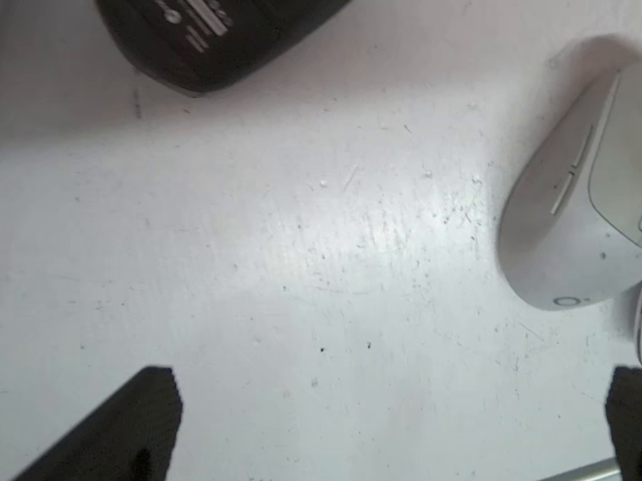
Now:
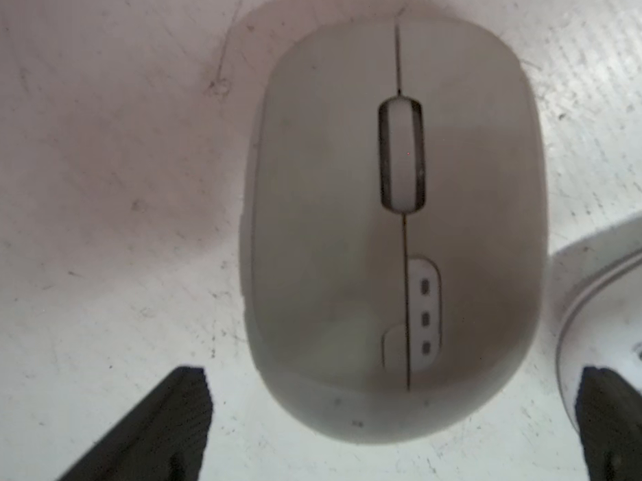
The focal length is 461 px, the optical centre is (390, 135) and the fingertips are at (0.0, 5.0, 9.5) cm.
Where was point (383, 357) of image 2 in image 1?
[641, 216]
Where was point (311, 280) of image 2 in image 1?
[623, 167]
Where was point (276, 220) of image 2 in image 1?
[615, 133]
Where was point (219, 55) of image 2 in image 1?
[561, 48]
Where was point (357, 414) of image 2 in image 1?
[608, 248]
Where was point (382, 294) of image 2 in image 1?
out of view
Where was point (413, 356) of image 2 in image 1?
out of view
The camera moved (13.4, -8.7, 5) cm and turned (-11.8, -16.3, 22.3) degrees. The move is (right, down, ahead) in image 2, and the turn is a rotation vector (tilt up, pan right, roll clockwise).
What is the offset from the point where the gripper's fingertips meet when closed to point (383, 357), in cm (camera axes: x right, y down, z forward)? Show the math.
In image 1: (641, 216)
Lens distortion: small
With the camera's turn undone = (641, 216) rotated by (11.8, 16.3, -22.3) degrees = (845, -26)
Disparity in x = 845 - 383 = 462 px
Pixels from centre = 845 - 390 = 455 px
Depth = (focal length * move right - pixels from centre * move ahead) / disparity = (461 * 13.4 - 455 * 5) / 462 = (6177.4 - 2275) / 462 = 3902.4 / 462 = 8.4 cm
Right of the camera: about -0.1 cm
Down from the camera: about 3.8 cm
From the fingertips = (right, down, depth) - fingertips = (-0.1, 3.8, 8.4) - (0.0, 5.0, 9.5) = (-0.1, -1.2, -1.1) cm
Is that point where the fingertips would close? maybe
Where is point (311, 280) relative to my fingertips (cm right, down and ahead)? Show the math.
In image 1: (623, 167)
Lens distortion: small
With the camera's turn undone = (623, 167) rotated by (11.8, 16.3, -22.3) degrees = (802, -75)
Disparity in x = 802 - 311 = 491 px
Pixels from centre = 802 - 390 = 412 px
Depth = (focal length * move right - pixels from centre * move ahead) / disparity = (461 * 13.4 - 412 * 5) / 491 = (6177.4 - 2060) / 491 = 4117.4 / 491 = 8.4 cm
Right of the camera = (x - centre x) * depth / focal length = (311 - 390) * 8.4 / 461 = -1.4 cm
Down from the camera = (y - centre y) * depth / focal length = (280 - 135) * 8.4 / 461 = 2.6 cm
From the fingertips = (right, down, depth) - fingertips = (-1.4, 2.6, 8.4) - (0.0, 5.0, 9.5) = (-1.4, -2.4, -1.1) cm
Is that point where the fingertips would close? no
